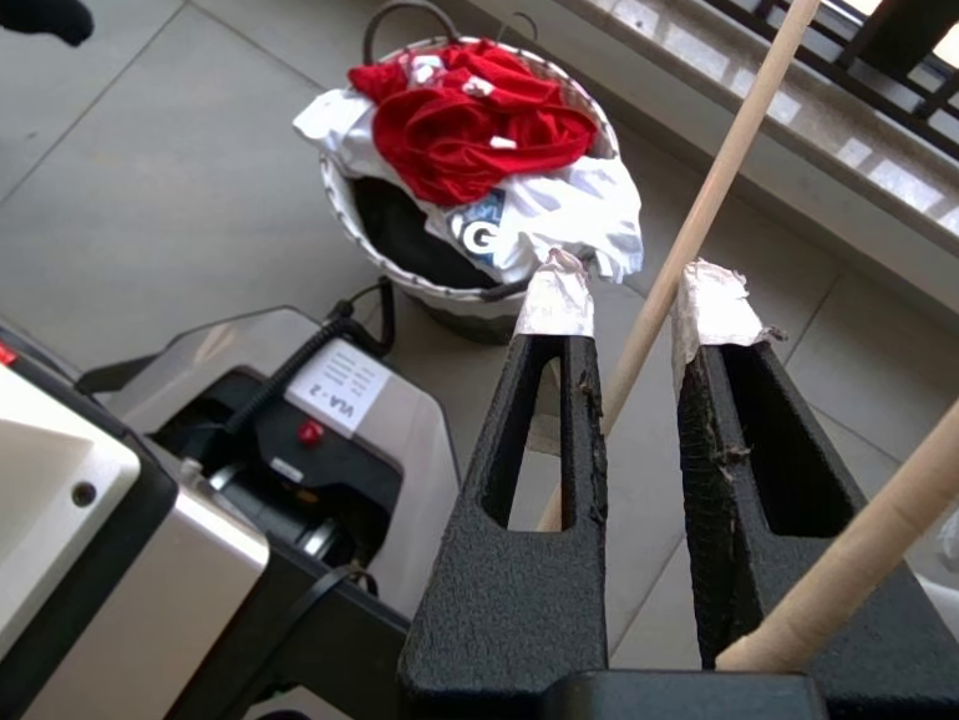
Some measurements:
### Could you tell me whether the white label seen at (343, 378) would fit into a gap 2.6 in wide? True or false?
False

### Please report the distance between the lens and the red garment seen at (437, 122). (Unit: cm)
About 94.0 cm.

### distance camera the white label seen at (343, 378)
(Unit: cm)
102.8 cm or so.

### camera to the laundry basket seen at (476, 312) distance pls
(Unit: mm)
Approximately 1039 mm.

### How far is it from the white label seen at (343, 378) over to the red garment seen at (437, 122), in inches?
Estimated: 13.4 in.

